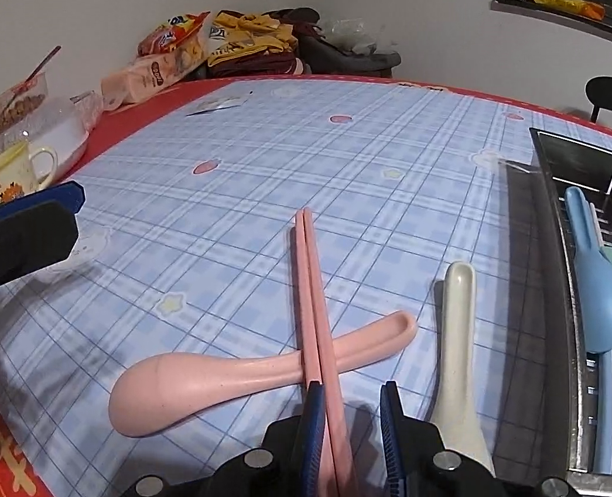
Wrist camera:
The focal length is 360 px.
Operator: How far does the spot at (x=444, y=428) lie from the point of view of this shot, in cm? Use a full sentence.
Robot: The camera's distance to the spot at (x=444, y=428) comes out to 11.0 cm.
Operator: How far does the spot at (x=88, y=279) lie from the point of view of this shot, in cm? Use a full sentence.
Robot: The camera's distance to the spot at (x=88, y=279) comes out to 22.9 cm.
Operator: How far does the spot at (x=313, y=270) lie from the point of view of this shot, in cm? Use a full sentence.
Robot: The camera's distance to the spot at (x=313, y=270) comes out to 18.8 cm.
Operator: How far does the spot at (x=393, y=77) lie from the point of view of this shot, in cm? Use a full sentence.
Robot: The camera's distance to the spot at (x=393, y=77) comes out to 118.5 cm.
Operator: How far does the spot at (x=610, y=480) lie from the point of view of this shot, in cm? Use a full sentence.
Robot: The camera's distance to the spot at (x=610, y=480) comes out to 5.7 cm.
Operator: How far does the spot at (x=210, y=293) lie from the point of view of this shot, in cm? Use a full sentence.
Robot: The camera's distance to the spot at (x=210, y=293) comes out to 19.8 cm.
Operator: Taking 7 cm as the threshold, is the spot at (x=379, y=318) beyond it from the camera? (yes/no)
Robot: yes
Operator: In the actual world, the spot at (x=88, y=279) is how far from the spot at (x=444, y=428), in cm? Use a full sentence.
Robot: Going straight from the spot at (x=88, y=279) to the spot at (x=444, y=428) covers 24.5 cm.
